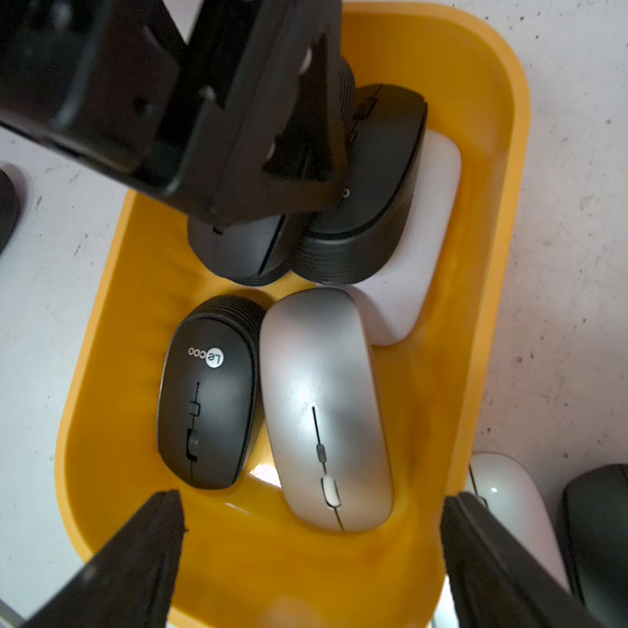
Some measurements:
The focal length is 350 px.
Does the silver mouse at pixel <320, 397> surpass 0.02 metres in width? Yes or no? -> yes
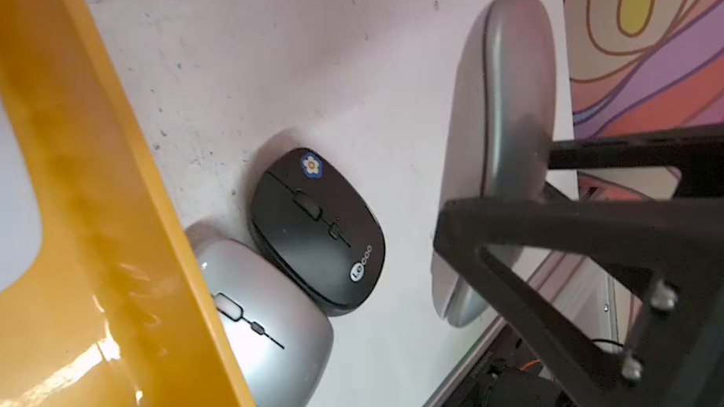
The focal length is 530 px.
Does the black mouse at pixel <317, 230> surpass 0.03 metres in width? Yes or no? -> yes
